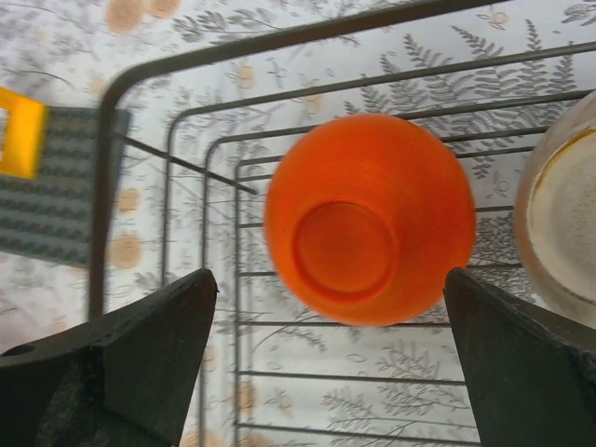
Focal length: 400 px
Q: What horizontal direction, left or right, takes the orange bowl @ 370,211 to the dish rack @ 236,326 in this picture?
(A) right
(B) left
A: B
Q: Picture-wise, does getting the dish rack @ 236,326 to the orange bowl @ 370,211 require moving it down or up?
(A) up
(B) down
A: A
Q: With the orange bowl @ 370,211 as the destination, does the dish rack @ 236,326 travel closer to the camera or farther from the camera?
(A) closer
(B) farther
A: A
